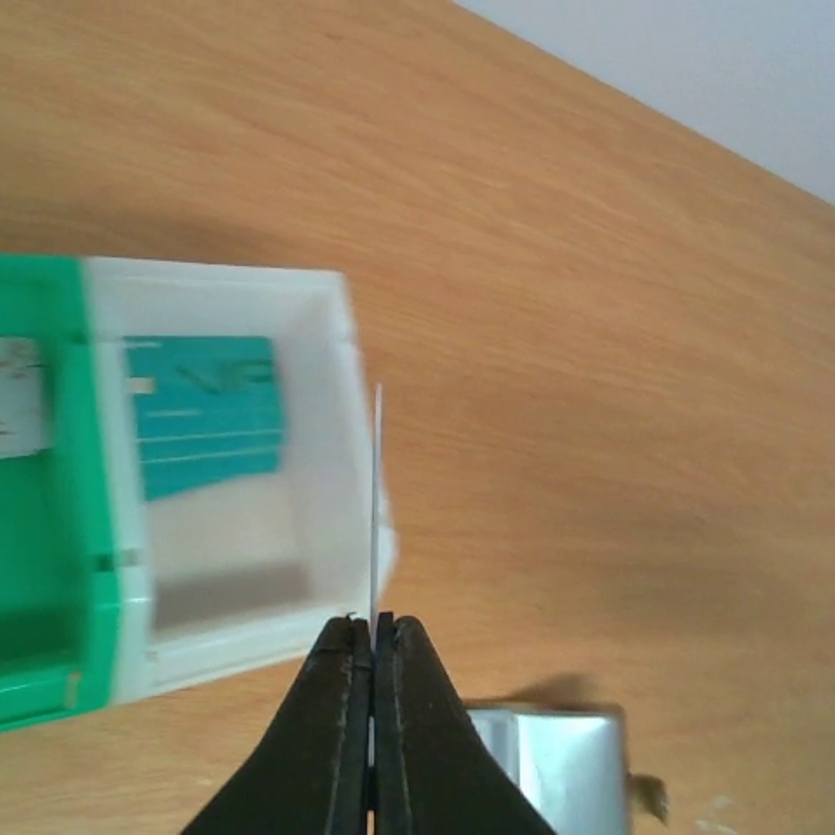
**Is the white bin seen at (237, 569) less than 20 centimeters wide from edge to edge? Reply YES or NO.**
YES

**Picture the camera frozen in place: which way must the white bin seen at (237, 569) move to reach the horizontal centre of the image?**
right

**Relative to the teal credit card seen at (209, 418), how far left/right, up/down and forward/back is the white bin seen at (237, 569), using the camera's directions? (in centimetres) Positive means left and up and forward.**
[-1.4, -7.8, -0.1]

